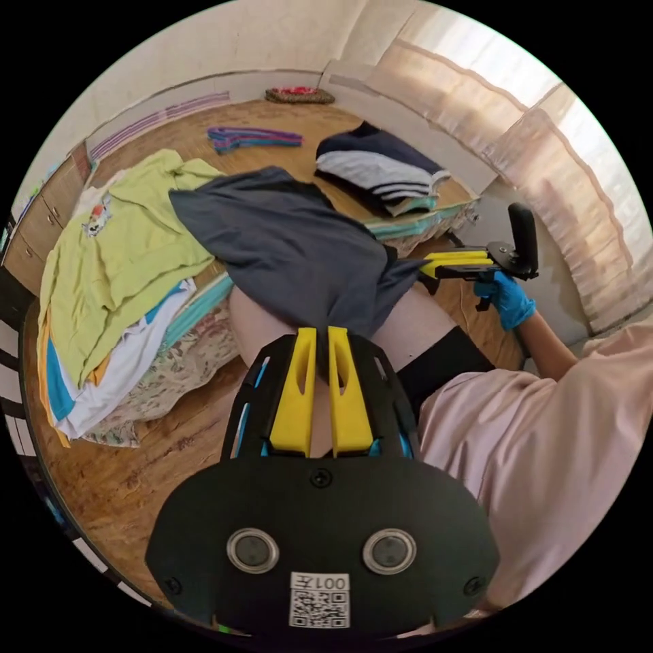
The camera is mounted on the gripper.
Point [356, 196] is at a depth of 467 millimetres.
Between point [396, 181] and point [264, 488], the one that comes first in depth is point [264, 488].
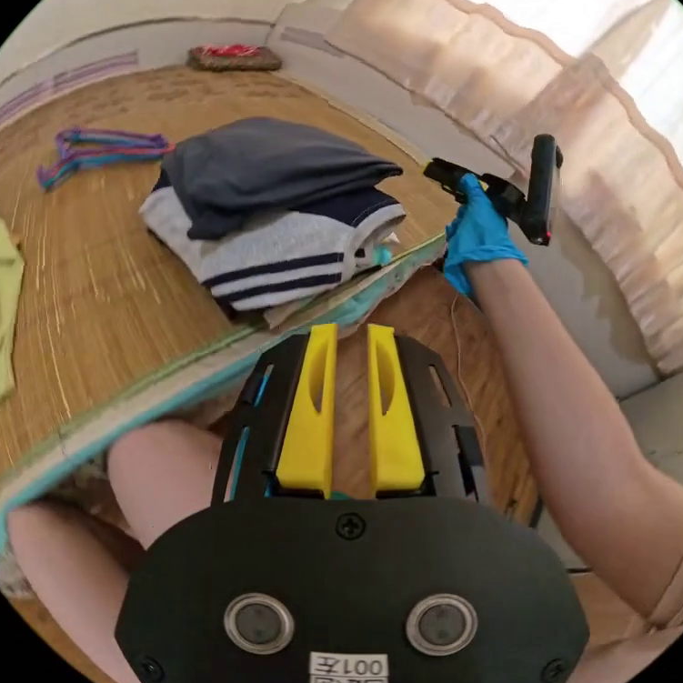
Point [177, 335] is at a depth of 295 millimetres.
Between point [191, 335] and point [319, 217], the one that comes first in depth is point [319, 217].
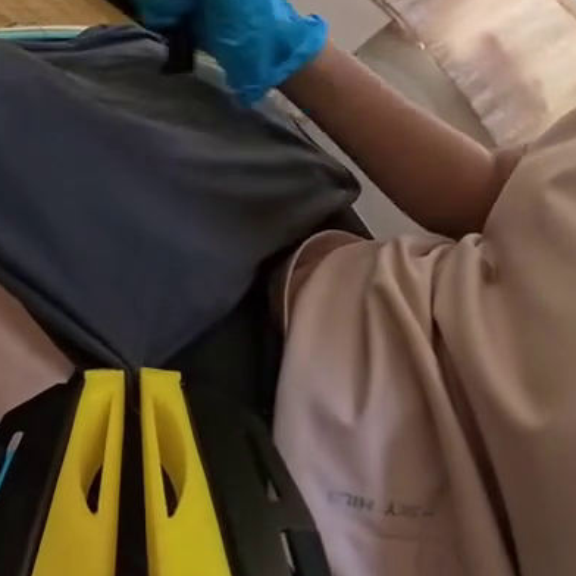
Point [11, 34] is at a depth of 285 millimetres.
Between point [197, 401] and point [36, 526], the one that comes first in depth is point [36, 526].
